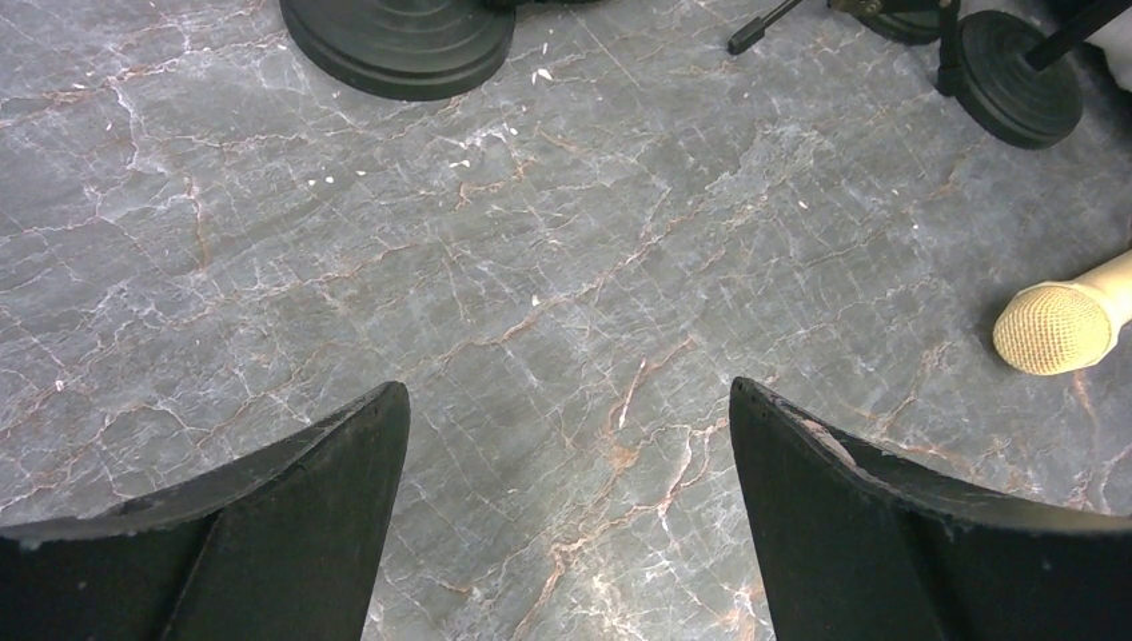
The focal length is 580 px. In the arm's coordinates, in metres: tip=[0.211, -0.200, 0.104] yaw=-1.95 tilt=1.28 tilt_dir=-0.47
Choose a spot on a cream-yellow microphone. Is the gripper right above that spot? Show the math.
Cream-yellow microphone: at (1063, 319)
Going straight down, the gripper lands at: (505, 452)
Gap right in the image ≈ 0.278 m
Gap up in the image ≈ 0.070 m
Image right, in the arm's axes = (cos(yaw), sin(yaw)) = (cos(-1.95), sin(-1.95)) = (-0.370, -0.929)
Image up, in the arm's axes = (-sin(yaw), cos(yaw)) = (0.929, -0.370)
Move = gap right × image right + gap up × image up = 0.278 × (-0.370, -0.929) + 0.070 × (0.929, -0.370) = (-0.038, -0.284) m
Goal = tip + move = (0.211, -0.200) + (-0.038, -0.284) = (0.173, -0.484) m
Length of the move = √((-0.038)² + (-0.284)²) = 0.287 m
Lined up (within 0.02 m)? 0.287 ≥ 0.02, so no
